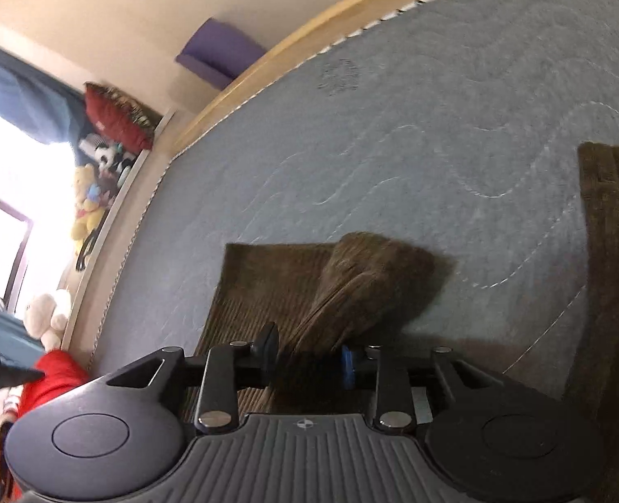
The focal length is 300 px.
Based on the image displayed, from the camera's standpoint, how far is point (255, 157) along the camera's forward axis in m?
0.438

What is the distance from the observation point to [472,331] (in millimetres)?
130

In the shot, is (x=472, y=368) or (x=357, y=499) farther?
(x=472, y=368)

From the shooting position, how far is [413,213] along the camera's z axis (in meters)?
0.188

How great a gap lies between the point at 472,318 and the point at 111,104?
4.005ft

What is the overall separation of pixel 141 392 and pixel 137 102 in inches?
48.93

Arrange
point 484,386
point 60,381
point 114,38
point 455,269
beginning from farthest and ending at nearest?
point 114,38, point 60,381, point 455,269, point 484,386

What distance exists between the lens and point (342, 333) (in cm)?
13.0

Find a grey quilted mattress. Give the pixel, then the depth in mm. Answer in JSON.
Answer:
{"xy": [391, 148], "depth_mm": 227}

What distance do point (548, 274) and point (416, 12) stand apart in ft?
1.222

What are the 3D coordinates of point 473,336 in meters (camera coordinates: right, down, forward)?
(0.079, 0.040, 0.129)

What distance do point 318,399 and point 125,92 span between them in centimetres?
125.6

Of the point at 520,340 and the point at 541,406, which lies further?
the point at 520,340

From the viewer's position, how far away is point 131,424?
0.160ft

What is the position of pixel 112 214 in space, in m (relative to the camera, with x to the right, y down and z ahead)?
(-0.726, -0.141, 0.954)

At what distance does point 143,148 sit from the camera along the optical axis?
3.270 feet

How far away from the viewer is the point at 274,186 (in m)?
0.347

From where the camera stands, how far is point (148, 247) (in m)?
0.753
